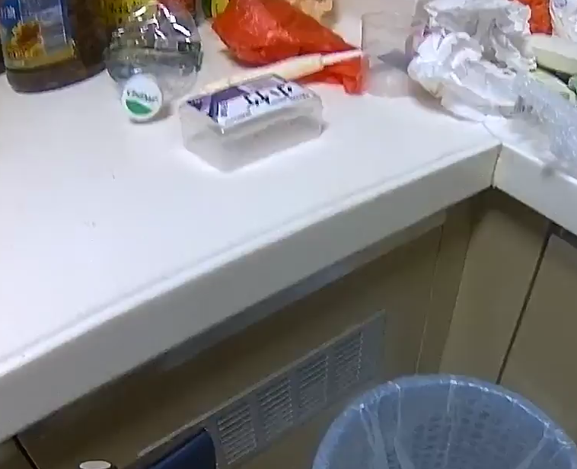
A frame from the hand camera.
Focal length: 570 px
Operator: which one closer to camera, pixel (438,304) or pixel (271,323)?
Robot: pixel (271,323)
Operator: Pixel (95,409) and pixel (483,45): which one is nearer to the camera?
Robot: pixel (95,409)
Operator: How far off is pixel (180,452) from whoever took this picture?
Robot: 0.116 m
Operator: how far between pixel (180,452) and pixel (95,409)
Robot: 0.216 m
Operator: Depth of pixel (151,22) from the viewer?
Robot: 0.548 m
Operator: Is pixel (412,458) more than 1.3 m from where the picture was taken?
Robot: no
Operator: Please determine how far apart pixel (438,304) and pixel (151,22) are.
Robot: 0.401 m
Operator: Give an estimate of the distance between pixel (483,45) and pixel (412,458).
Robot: 0.411 m
